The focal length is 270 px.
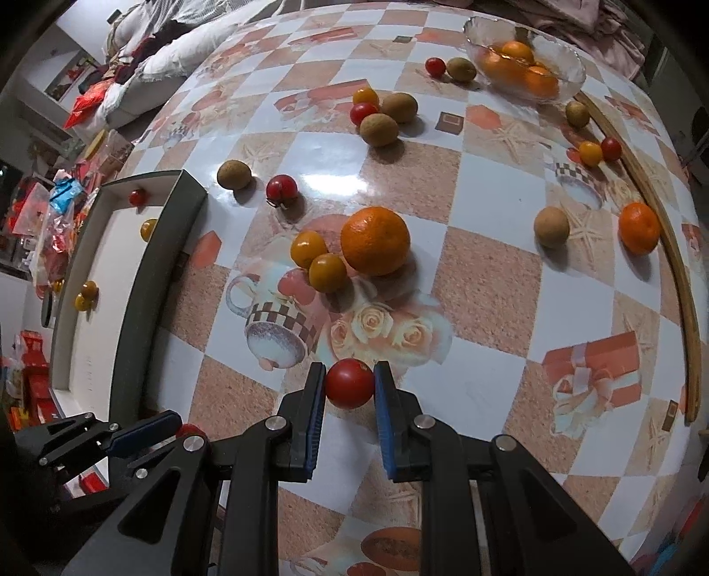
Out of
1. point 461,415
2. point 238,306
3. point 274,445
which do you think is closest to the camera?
point 274,445

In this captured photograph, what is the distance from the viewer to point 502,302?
0.139 metres

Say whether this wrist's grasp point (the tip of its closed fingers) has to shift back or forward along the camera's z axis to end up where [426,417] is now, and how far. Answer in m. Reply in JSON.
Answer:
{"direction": "back", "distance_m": 0.051}

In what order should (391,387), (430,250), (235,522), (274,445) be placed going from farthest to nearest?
(430,250), (391,387), (274,445), (235,522)

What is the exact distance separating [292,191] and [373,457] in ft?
0.566

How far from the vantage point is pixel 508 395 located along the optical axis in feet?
0.419

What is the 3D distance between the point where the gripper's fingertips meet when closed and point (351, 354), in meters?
0.024

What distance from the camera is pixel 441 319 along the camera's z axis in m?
0.145

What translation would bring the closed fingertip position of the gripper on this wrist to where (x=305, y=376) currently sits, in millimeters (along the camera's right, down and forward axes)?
(-26, 7, 26)

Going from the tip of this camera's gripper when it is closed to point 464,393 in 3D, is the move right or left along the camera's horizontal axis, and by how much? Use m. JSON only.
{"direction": "right", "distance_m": 0.063}

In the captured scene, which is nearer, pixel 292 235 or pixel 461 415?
pixel 461 415

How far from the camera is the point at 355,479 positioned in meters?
0.136

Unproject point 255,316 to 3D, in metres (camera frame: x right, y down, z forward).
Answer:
(-0.060, 0.009, 0.170)

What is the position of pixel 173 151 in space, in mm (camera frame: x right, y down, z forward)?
(-210, -181, 240)

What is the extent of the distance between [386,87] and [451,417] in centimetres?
26.4

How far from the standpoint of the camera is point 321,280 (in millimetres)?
146

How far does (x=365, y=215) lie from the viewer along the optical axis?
0.437ft

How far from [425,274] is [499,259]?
4.7 centimetres

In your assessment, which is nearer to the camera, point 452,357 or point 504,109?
point 452,357

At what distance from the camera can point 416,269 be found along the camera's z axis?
15.3 cm

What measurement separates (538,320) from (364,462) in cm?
13.1

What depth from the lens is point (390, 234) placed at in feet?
0.428

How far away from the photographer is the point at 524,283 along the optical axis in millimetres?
137

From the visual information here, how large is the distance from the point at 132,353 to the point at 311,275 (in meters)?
0.159

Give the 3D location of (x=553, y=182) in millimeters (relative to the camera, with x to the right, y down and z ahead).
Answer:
(149, -87, 142)

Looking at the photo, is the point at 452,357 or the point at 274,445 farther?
the point at 452,357

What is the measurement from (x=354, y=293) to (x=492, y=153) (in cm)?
14.3
